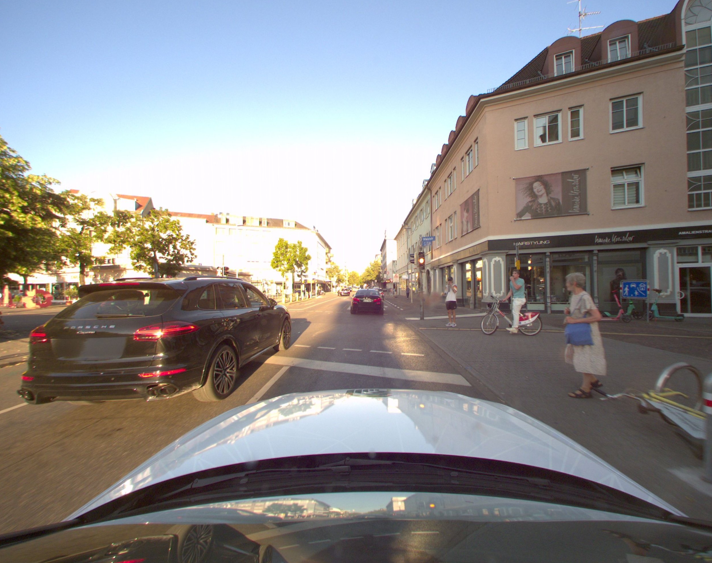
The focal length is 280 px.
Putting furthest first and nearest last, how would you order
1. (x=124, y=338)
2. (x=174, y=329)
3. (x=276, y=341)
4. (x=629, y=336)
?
(x=629, y=336), (x=276, y=341), (x=174, y=329), (x=124, y=338)

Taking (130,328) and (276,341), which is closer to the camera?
(130,328)

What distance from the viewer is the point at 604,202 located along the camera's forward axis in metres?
12.4

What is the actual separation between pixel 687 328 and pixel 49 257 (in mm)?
22679

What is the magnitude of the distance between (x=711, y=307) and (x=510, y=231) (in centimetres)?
819

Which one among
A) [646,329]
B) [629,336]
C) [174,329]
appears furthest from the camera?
[646,329]

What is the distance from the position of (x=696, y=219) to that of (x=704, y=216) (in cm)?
26

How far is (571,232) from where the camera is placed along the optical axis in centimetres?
1276

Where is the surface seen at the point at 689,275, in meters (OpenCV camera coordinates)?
(15.42, -0.25, 12.32)

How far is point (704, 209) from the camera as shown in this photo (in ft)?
36.4

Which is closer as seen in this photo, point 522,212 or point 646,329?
point 646,329

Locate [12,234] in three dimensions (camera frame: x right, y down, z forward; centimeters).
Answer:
(-1069, -144, 901)

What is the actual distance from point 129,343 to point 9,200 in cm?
1128

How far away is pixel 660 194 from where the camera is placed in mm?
11618

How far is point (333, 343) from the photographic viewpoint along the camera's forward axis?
733 centimetres

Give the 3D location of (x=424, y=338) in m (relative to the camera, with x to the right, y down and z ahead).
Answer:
(1.94, 1.60, 7.78)

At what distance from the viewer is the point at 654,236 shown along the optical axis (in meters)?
11.6

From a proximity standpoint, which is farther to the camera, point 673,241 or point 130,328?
point 673,241

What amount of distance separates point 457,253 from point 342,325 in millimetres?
11512

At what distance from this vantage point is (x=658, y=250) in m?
11.6

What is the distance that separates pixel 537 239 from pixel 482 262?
2.71 metres

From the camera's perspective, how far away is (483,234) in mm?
14864

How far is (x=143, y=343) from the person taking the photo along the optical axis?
2.90 metres
